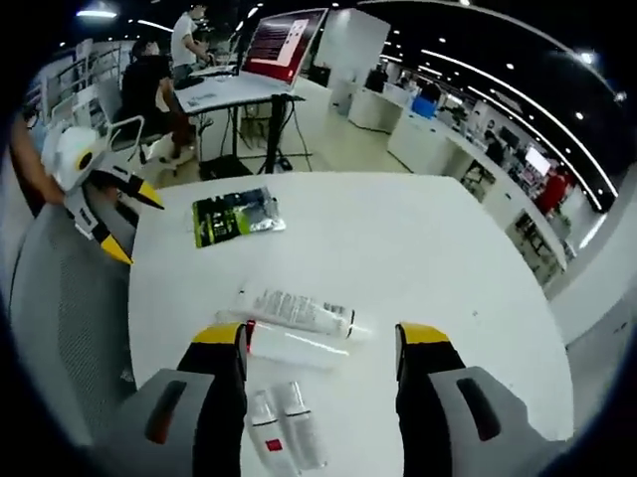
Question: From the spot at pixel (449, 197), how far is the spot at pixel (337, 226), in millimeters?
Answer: 524 millimeters

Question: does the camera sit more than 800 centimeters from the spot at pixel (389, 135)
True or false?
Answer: false

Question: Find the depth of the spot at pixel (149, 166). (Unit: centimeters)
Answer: 145.0 centimeters

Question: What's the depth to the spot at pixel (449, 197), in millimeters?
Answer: 666 millimeters

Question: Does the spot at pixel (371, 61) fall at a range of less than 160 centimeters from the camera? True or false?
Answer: false

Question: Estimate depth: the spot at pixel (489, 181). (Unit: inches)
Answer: 131.1 inches

